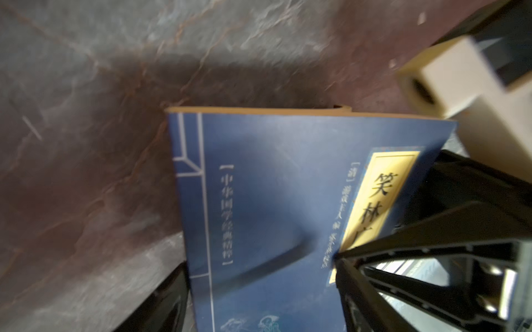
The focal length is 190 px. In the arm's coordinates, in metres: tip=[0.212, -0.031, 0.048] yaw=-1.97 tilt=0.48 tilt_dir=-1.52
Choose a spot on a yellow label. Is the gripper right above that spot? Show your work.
Yellow label: at (390, 165)
Spot straight below the gripper: (260, 270)
Offset right in the image ≈ 0.068 m
Offset up in the image ≈ 0.048 m
Image right, in the arm's axes = (cos(yaw), sin(yaw)) = (cos(-1.97), sin(-1.97)) = (-0.389, -0.921)
Image up, in the arm's axes = (-sin(yaw), cos(yaw)) = (0.921, -0.389)
Move = offset right × image right + offset up × image up = 0.068 × (-0.389, -0.921) + 0.048 × (0.921, -0.389) = (0.018, -0.081) m
New position = tip + move = (0.212, -0.031) + (0.018, -0.081) = (0.230, -0.112) m
Length of the move = √(0.018² + (-0.081)²) = 0.083 m
Lined up (within 0.02 m)? 0.083 ≥ 0.02, so no
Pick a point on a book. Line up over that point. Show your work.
Book: at (298, 183)
Spot straight below the gripper: (260, 270)
Offset right in the image ≈ 0.014 m
Offset up in the image ≈ 0.045 m
Image right, in the arm's axes = (cos(yaw), sin(yaw)) = (cos(-1.97), sin(-1.97)) = (-0.389, -0.921)
Image up, in the arm's axes = (-sin(yaw), cos(yaw)) = (0.921, -0.389)
Move = offset right × image right + offset up × image up = 0.014 × (-0.389, -0.921) + 0.045 × (0.921, -0.389) = (0.036, -0.030) m
New position = tip + move = (0.212, -0.031) + (0.036, -0.030) = (0.248, -0.061) m
Length of the move = √(0.036² + (-0.030)²) = 0.047 m
Lined up already (within 0.02 m)? 0.047 ≥ 0.02, so no
